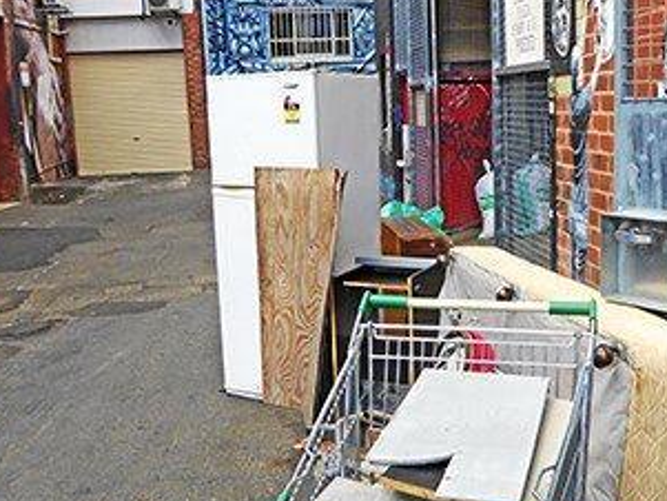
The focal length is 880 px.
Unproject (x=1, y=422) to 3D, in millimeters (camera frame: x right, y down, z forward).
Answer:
(-1770, 923, 4938)

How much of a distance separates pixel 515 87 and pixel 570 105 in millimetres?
1136

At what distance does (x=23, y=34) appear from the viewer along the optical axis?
17.1 metres

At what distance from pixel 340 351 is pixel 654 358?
2.56 metres

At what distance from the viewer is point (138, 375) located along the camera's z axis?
5631 millimetres

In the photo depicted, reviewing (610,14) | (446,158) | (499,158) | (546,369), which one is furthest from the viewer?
(446,158)

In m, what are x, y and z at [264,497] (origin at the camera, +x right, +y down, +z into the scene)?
(-0.29, 1.06, 3.82)

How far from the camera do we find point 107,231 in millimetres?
11876

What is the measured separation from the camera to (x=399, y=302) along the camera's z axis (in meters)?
2.36

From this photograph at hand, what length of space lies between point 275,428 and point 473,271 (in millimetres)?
1720

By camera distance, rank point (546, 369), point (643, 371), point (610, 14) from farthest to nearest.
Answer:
point (610, 14), point (546, 369), point (643, 371)

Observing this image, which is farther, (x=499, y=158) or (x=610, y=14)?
(x=499, y=158)

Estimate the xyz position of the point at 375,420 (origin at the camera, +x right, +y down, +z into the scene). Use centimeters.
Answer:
(12, 48, 251)

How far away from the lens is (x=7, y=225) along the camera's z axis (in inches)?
500

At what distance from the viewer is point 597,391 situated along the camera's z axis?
7.89ft

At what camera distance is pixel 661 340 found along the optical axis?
2289mm

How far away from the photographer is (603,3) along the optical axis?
3256mm

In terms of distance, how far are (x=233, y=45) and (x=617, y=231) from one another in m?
17.7

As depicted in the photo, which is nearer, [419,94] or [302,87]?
[302,87]

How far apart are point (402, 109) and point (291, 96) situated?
6285 millimetres

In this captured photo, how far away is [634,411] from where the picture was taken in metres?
2.27

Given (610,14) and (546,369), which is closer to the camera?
(546,369)

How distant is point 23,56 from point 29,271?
8.93 metres
